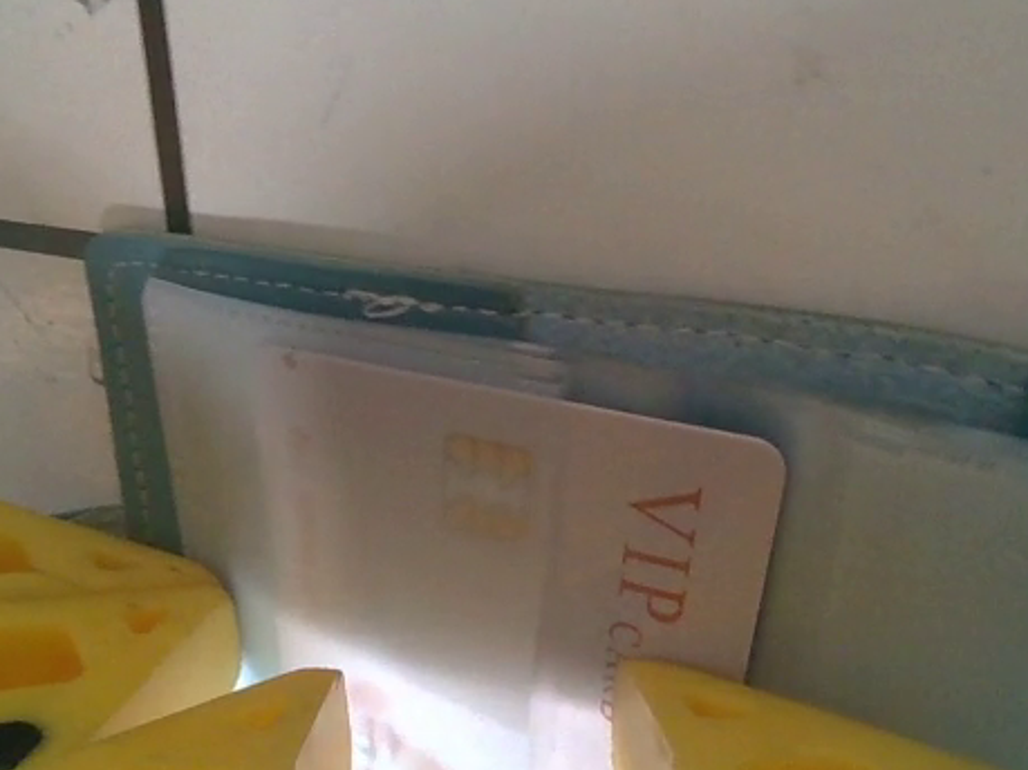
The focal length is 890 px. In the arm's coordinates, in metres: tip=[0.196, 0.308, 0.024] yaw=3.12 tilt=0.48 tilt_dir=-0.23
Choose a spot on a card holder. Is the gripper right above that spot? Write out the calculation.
Card holder: at (970, 587)
Where the gripper would land: (512, 665)
Gap right in the picture ≈ 0.043 m
Gap up in the picture ≈ 0.022 m
Picture right, in the arm's axes = (cos(yaw), sin(yaw)) = (cos(3.12), sin(3.12)) = (-1.000, 0.022)
Picture up, in the arm's axes = (-sin(yaw), cos(yaw)) = (-0.022, -1.000)
Move = gap right * picture right + gap up * picture up = 0.043 * (-1.000, 0.022) + 0.022 * (-0.022, -1.000) = (-0.043, -0.021) m
Goal = tip + move = (0.196, 0.308) + (-0.043, -0.021) = (0.153, 0.287) m
Distance to move = sqrt((-0.043)^2 + (-0.021)^2) = 0.048 m
Lined up (within 0.02 m)? 0.048 >= 0.02, so no
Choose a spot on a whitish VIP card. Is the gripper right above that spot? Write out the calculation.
Whitish VIP card: at (484, 542)
Where the gripper would land: (512, 665)
Gap right in the picture ≈ -0.002 m
Gap up in the picture ≈ 0.016 m
Picture right, in the arm's axes = (cos(yaw), sin(yaw)) = (cos(3.12), sin(3.12)) = (-1.000, 0.022)
Picture up, in the arm's axes = (-sin(yaw), cos(yaw)) = (-0.022, -1.000)
Move = gap right * picture right + gap up * picture up = -0.002 * (-1.000, 0.022) + 0.016 * (-0.022, -1.000) = (0.002, -0.016) m
Goal = tip + move = (0.196, 0.308) + (0.002, -0.016) = (0.198, 0.292) m
Distance to move = sqrt(0.002^2 + (-0.016)^2) = 0.016 m
Lined up (within 0.02 m)? 0.016 < 0.02, so yes
